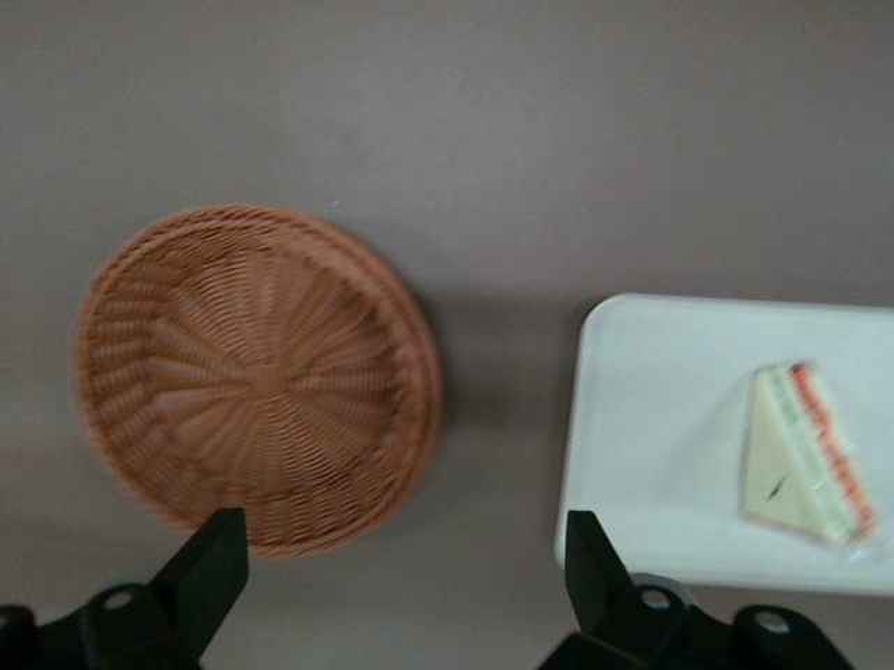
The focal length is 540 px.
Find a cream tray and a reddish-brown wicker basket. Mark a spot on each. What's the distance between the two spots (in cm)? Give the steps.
Cream tray: pixel (657, 419), depth ≈ 47.5 cm
Reddish-brown wicker basket: pixel (252, 370), depth ≈ 46.1 cm
Gap in the image plane ≈ 35.4 cm
Depth gap = 47.5 - 46.1 = 1.4 cm
Total distance = sqrt(gap in the image plane^2 + depth gap^2) = sqrt(35.4^2 + 1.4^2) = 35.4 cm
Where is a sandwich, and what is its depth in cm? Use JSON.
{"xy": [803, 454], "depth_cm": 41.2}
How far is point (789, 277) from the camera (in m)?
0.444
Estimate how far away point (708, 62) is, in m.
0.408
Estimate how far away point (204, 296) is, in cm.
44.8
